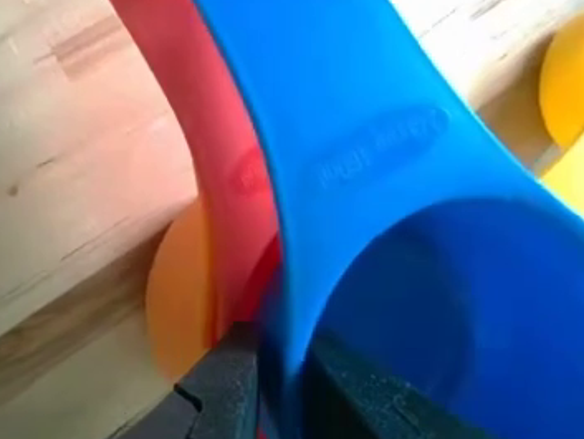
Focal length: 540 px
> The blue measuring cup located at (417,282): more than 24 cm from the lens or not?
no
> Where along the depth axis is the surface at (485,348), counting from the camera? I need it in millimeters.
122 mm
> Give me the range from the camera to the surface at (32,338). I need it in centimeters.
13.6 cm
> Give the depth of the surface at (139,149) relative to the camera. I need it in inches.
5.9 in
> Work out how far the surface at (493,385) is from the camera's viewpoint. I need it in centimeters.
12.0 cm
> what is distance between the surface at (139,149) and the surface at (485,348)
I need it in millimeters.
102 mm
